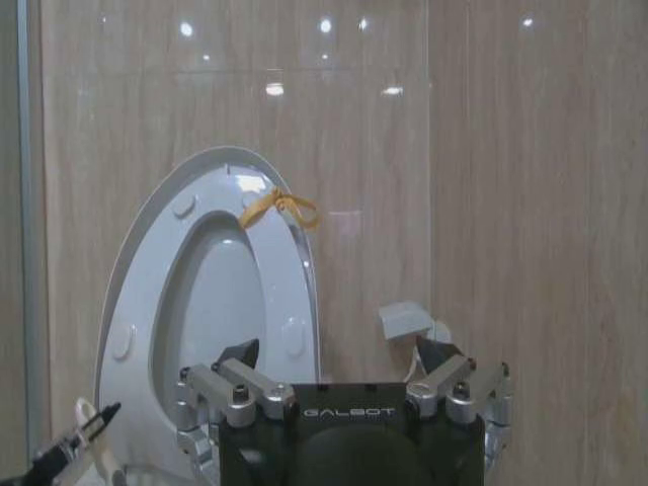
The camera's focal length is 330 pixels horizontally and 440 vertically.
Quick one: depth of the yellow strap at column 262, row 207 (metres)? About 0.62 metres from the camera.
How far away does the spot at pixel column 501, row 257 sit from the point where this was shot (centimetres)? Maybe 53 centimetres.
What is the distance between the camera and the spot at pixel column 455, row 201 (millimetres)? 727 millimetres.
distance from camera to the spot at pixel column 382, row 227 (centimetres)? It's roughly 91 centimetres from the lens.
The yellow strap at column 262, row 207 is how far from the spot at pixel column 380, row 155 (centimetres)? approx 42 centimetres
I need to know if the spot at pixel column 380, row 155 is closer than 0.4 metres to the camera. no
